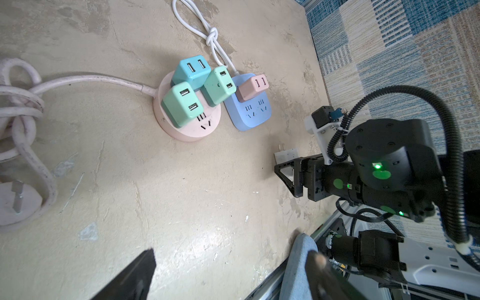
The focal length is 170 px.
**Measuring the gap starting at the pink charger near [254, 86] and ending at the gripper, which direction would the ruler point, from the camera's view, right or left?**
left

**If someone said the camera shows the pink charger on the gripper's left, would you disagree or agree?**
disagree

